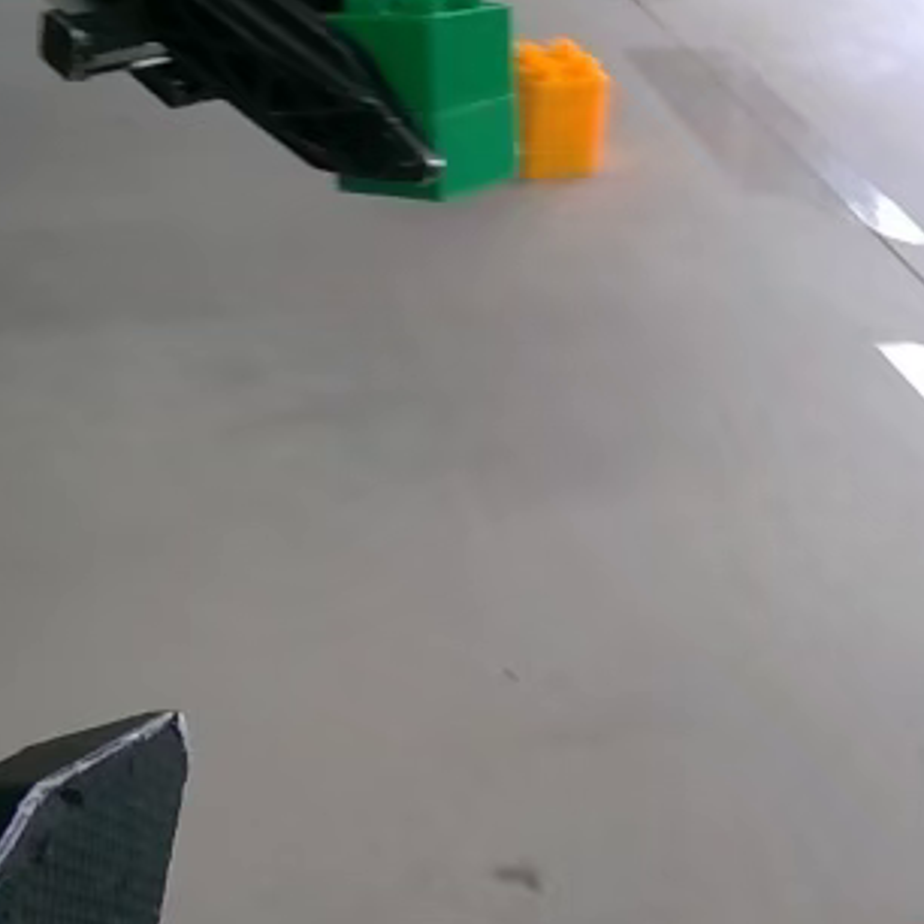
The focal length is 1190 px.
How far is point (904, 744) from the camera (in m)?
0.26
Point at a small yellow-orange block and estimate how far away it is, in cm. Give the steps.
Pixel: (566, 107)
Endpoints: (561, 37), (561, 179)
Apparent span = 179 - 37 = 142 px
Real span ≈ 5.0 cm
Distance from the camera = focal length * real span / apparent span = 1190 * 5.0 / 142 = 41.9 cm
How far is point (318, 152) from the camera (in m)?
0.30
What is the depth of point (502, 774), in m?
0.24
